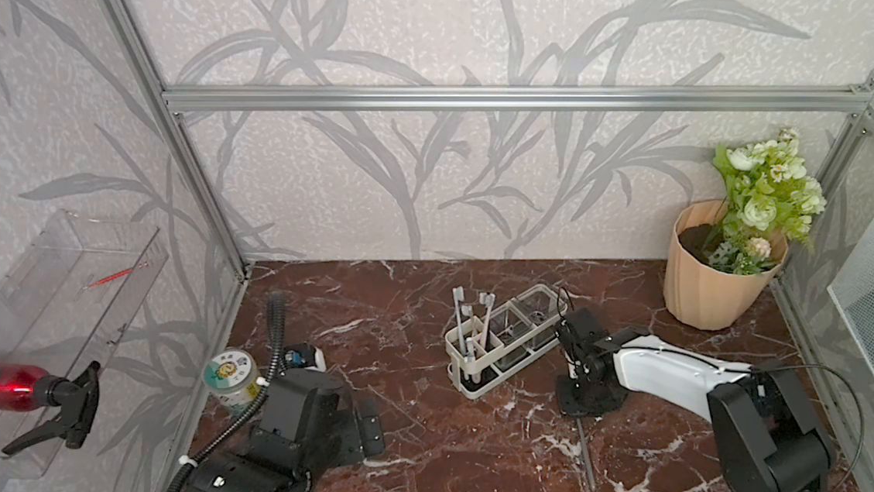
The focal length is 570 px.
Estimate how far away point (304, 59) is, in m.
0.927
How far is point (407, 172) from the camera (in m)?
1.102
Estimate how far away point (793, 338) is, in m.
1.118
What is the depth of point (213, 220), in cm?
113.2
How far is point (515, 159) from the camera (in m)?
1.085
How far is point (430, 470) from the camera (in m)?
0.940
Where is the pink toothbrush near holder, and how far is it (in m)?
(487, 298), 0.924 m
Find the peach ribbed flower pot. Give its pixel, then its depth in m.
(703, 294), 1.029 m
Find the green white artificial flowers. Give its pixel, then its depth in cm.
(772, 198), 93.3 cm
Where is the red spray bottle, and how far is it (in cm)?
(4, 385), 55.7 cm
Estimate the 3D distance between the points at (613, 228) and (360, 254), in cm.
55.2
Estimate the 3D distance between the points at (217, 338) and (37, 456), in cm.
61.8
